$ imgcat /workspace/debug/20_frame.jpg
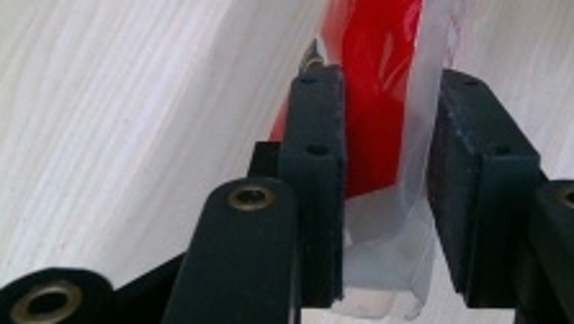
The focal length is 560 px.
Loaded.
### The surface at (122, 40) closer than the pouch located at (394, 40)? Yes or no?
No

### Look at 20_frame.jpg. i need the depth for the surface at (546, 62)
Roughly 34.2 cm

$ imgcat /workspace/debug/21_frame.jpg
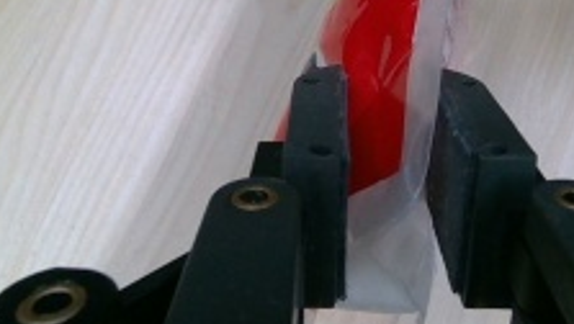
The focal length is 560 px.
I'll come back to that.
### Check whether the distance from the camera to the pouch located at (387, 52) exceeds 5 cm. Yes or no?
Yes

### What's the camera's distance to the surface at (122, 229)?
Roughly 34.0 cm

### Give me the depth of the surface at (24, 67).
Roughly 36.2 cm

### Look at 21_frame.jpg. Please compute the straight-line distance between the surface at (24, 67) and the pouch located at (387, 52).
Roughly 31.7 cm

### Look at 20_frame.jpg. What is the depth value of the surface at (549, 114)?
Roughly 33.5 cm

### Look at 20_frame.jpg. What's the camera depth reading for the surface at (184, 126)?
Roughly 33.7 cm

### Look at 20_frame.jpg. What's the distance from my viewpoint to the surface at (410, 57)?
Roughly 10.0 cm

